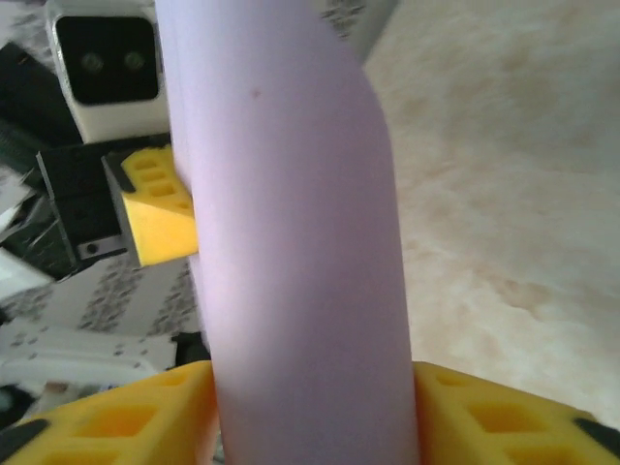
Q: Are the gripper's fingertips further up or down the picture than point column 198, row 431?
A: up
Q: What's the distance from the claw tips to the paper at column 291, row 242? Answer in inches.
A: 1.6 inches
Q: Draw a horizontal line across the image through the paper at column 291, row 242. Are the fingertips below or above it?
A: below
